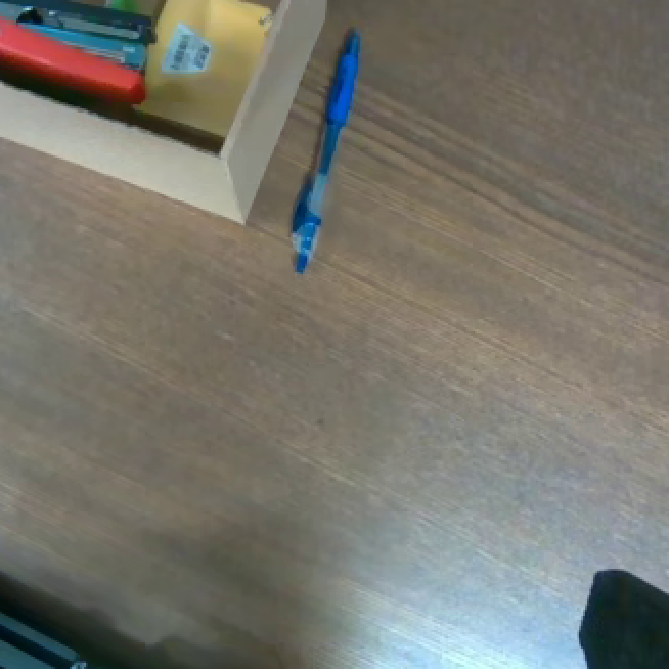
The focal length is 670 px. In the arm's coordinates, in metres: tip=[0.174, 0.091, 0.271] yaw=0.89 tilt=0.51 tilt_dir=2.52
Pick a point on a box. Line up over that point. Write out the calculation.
Box: at (201, 170)
Going straight down, the gripper lands at: (288, 455)
Error right in the image ≈ -0.042 m
Error up in the image ≈ 0.139 m
Image right, in the arm's axes = (cos(yaw), sin(yaw)) = (cos(0.89), sin(0.89)) = (0.629, 0.777)
Image up, in the arm's axes = (-sin(yaw), cos(yaw)) = (-0.777, 0.629)
Move = error right × image right + error up × image up = -0.042 × (0.629, 0.777) + 0.139 × (-0.777, 0.629) = (-0.134, 0.055) m
New position = tip + move = (0.174, 0.091) + (-0.134, 0.055) = (0.040, 0.146) m
Length of the move = √((-0.134)² + 0.055²) = 0.145 m
Lined up before moving (within 0.02 m)? 0.145 ≥ 0.02, so no
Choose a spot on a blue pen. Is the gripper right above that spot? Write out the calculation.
Blue pen: at (346, 72)
Going straight down, the gripper lands at: (288, 455)
Error right in the image ≈ 0.033 m
Error up in the image ≈ 0.220 m
Image right, in the arm's axes = (cos(yaw), sin(yaw)) = (cos(0.89), sin(0.89)) = (0.629, 0.777)
Image up, in the arm's axes = (-sin(yaw), cos(yaw)) = (-0.777, 0.629)
Move = error right × image right + error up × image up = 0.033 × (0.629, 0.777) + 0.220 × (-0.777, 0.629) = (-0.150, 0.164) m
New position = tip + move = (0.174, 0.091) + (-0.150, 0.164) = (0.024, 0.255) m
Length of the move = √((-0.150)² + 0.164²) = 0.222 m
Lined up (within 0.02 m)? 0.222 ≥ 0.02, so no
